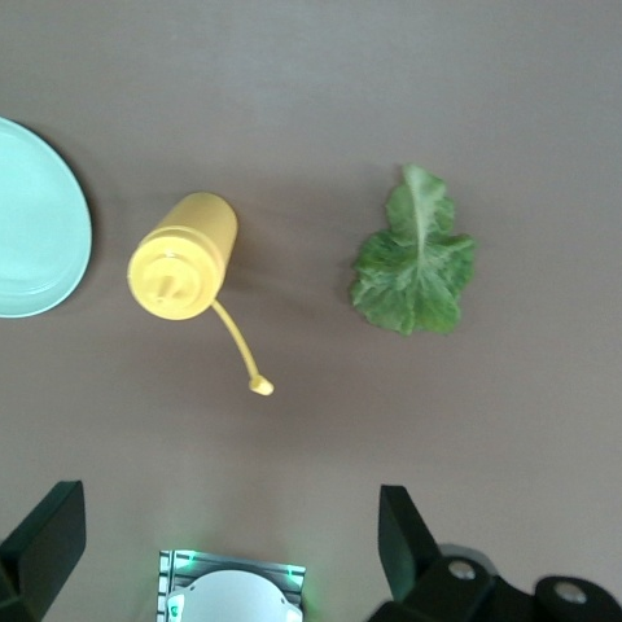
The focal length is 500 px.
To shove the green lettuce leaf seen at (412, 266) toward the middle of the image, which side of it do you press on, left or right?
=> right
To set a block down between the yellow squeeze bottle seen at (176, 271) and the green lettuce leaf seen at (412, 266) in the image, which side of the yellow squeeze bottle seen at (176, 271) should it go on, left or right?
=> right
